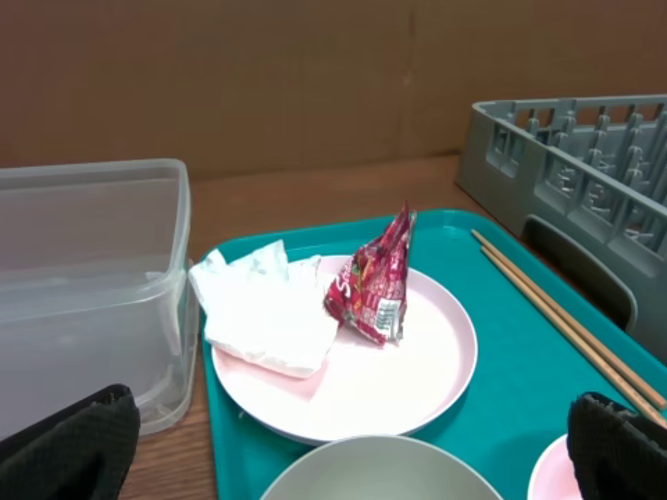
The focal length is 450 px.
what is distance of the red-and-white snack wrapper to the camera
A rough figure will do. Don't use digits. Thirty-four centimetres
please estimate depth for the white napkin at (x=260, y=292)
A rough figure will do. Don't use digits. Thirty-two centimetres
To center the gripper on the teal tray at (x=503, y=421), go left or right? Right
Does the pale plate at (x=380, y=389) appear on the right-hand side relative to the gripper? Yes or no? Yes
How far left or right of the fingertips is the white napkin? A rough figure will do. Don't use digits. Seven centimetres left
